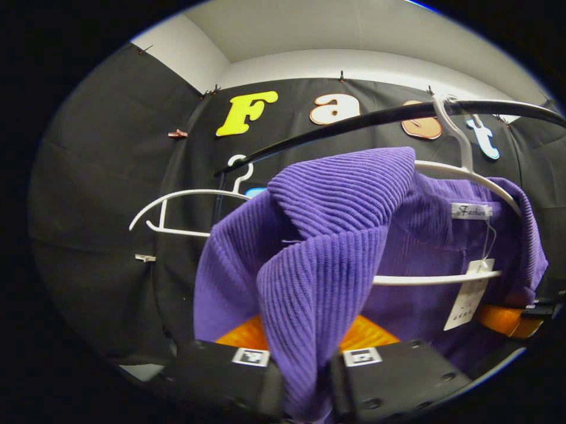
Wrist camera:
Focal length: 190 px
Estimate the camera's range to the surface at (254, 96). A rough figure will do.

Approximately 819 mm

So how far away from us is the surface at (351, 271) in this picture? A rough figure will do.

Approximately 68 mm

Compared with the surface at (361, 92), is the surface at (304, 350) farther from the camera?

No

